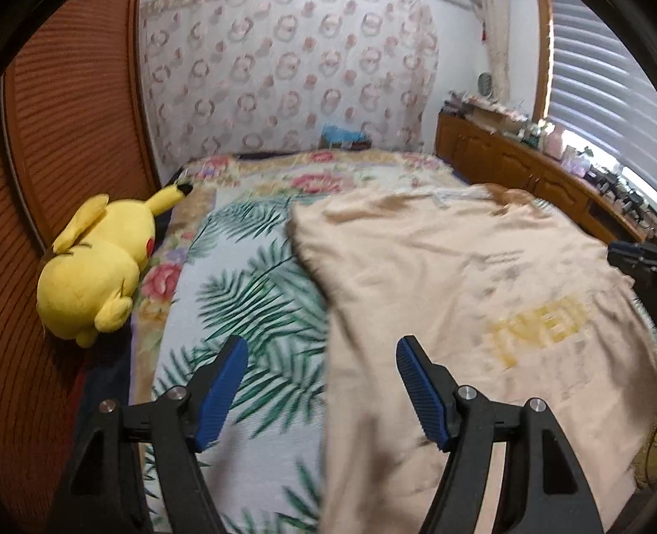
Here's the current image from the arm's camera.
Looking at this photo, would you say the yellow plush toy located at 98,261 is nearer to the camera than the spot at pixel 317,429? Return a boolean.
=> false
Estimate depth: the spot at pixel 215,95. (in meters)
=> 1.480
